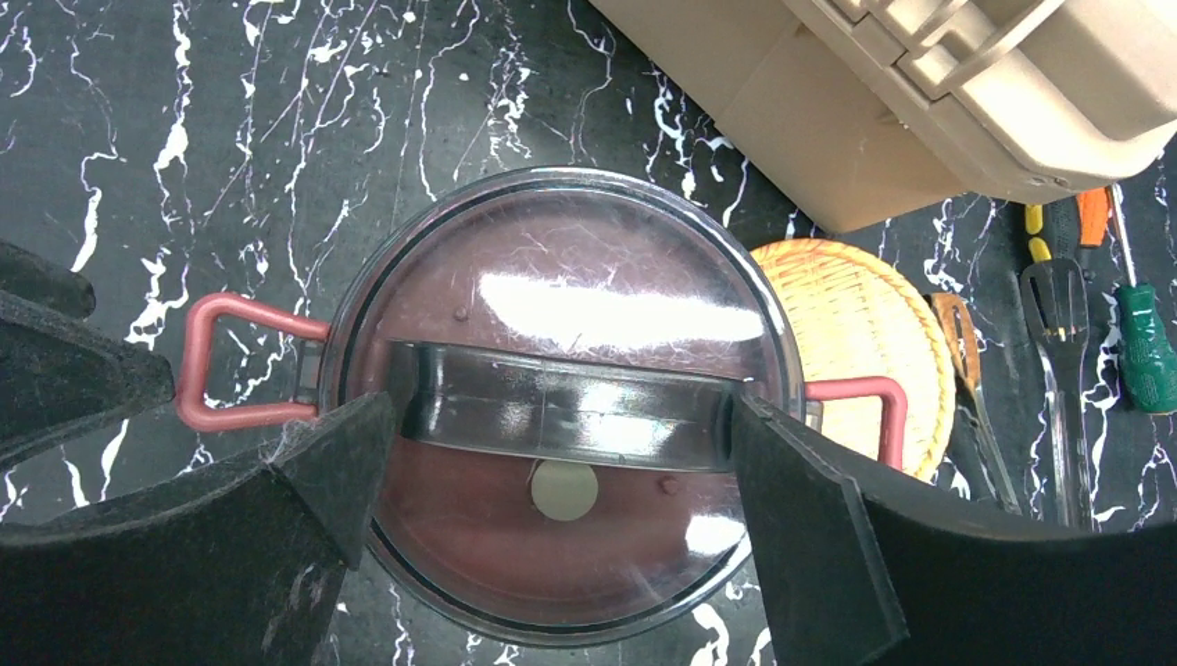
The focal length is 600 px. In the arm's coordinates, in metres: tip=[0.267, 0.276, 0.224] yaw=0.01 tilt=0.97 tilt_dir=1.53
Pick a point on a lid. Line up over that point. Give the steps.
Lid: at (561, 264)
Spot straight below the gripper: (557, 410)
Gap right in the picture ≈ 0.002 m
Gap up in the picture ≈ 0.043 m
Picture right, in the arm's axes = (cos(yaw), sin(yaw)) = (cos(0.01), sin(0.01)) = (1.000, 0.010)
Picture up, in the arm's axes = (-sin(yaw), cos(yaw)) = (-0.010, 1.000)
Move = gap right × picture right + gap up × picture up = 0.002 × (1.000, 0.010) + 0.043 × (-0.010, 1.000) = (0.002, 0.043) m
New position = tip + move = (0.267, 0.276) + (0.002, 0.043) = (0.269, 0.319) m
Length of the move = √(0.002² + 0.043²) = 0.043 m
Lined up before the move (within 0.02 m)? 0.043 ≥ 0.02, so no
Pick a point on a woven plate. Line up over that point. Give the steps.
Woven plate: at (864, 325)
Spot straight below the gripper: (557, 410)
Gap right in the picture ≈ 0.197 m
Gap up in the picture ≈ 0.046 m
Picture right, in the arm's axes = (cos(yaw), sin(yaw)) = (cos(0.01), sin(0.01)) = (1.000, 0.010)
Picture up, in the arm's axes = (-sin(yaw), cos(yaw)) = (-0.010, 1.000)
Move = gap right × picture right + gap up × picture up = 0.197 × (1.000, 0.010) + 0.046 × (-0.010, 1.000) = (0.197, 0.048) m
New position = tip + move = (0.267, 0.276) + (0.197, 0.048) = (0.464, 0.324) m
Length of the move = √(0.197² + 0.048²) = 0.203 m
Lined up before the move (within 0.02 m)? 0.203 ≥ 0.02, so no
